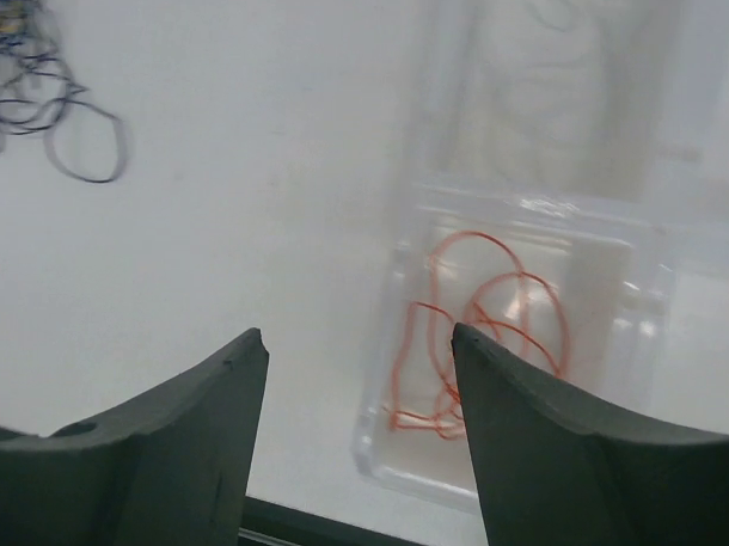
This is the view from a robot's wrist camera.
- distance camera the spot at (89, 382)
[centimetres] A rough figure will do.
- Roughly 37 centimetres.
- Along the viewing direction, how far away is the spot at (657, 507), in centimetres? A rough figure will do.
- Roughly 5 centimetres.
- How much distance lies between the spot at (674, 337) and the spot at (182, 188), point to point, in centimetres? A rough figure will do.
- Roughly 34 centimetres.
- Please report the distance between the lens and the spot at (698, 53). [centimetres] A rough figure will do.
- Roughly 27 centimetres.
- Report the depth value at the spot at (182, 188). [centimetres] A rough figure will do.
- Roughly 35 centimetres.
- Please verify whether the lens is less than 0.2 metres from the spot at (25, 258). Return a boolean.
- False
